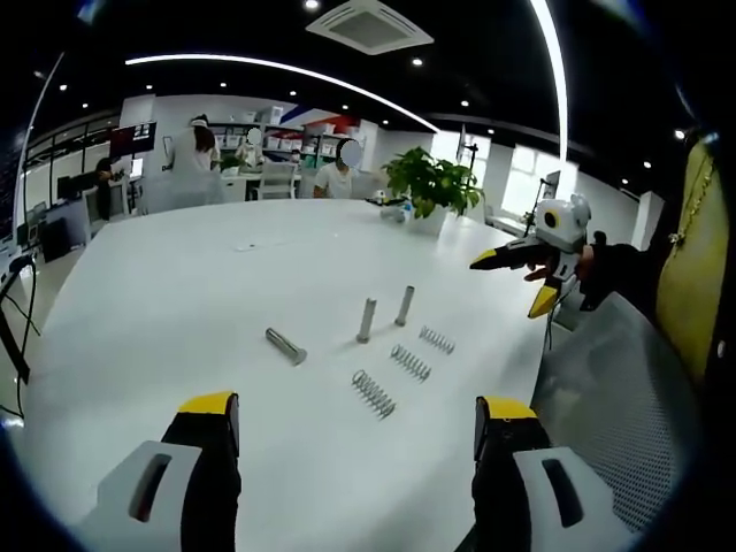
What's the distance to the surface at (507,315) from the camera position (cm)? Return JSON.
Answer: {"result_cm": 41.9}
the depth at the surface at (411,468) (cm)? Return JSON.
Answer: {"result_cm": 15.5}
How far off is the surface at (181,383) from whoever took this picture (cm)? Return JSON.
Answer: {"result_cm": 17.6}
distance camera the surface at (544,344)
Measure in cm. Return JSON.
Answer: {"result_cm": 34.8}
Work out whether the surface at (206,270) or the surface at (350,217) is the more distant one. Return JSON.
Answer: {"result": "surface at (350,217)"}
